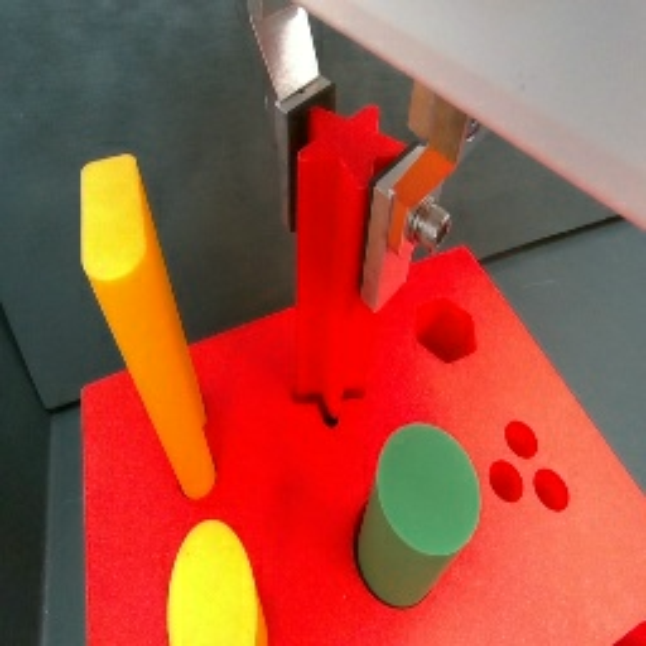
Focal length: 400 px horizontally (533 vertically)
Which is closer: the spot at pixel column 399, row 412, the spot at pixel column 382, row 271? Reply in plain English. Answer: Closer: the spot at pixel column 382, row 271
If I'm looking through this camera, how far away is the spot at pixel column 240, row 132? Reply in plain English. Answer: I'd say 0.250 m.
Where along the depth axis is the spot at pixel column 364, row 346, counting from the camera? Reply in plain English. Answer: That's 0.160 m.
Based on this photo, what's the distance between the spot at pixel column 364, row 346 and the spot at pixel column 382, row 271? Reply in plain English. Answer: Best guess: 0.041 m.
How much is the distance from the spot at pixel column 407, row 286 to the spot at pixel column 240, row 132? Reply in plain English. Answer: Looks like 0.127 m.
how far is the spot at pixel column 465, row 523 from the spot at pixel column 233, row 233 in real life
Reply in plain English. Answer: Looks like 0.191 m.
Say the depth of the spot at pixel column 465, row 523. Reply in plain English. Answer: Maybe 0.117 m.
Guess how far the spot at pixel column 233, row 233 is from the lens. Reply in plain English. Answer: The depth is 0.255 m.
